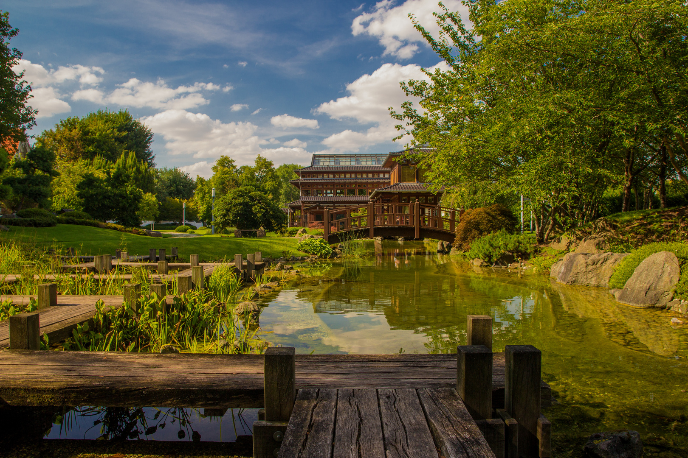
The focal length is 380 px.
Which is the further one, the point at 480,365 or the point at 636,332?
the point at 636,332

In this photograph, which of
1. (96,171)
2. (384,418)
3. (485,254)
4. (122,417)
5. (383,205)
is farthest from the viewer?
(96,171)

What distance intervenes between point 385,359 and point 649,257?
727 centimetres

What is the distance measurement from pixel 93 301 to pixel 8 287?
188 cm

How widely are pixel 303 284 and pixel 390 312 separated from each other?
3.53m

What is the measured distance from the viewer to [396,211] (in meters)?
27.7

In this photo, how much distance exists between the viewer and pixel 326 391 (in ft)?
7.95

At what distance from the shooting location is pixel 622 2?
9.02m

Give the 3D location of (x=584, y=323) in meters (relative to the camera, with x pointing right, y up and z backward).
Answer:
(3.95, -1.56, -6.21)

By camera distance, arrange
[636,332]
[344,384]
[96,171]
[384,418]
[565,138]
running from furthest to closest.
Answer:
[96,171] → [565,138] → [636,332] → [344,384] → [384,418]

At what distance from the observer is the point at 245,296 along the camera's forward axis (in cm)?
775

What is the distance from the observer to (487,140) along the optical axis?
12125mm

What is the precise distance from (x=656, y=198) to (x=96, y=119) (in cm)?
5555

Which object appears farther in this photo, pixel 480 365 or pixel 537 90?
pixel 537 90

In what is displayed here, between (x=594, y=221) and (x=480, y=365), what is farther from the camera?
(x=594, y=221)

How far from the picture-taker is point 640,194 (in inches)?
674

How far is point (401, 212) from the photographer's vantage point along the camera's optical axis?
29.3 m

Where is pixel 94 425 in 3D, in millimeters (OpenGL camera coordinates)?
(-2183, -1722, -3316)

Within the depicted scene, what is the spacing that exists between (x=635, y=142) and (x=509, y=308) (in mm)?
6154

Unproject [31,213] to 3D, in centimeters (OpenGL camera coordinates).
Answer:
(-1429, 71, -1731)

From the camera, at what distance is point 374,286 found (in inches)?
397

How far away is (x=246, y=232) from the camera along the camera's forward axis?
20953 millimetres

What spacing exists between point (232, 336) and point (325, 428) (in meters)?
2.86
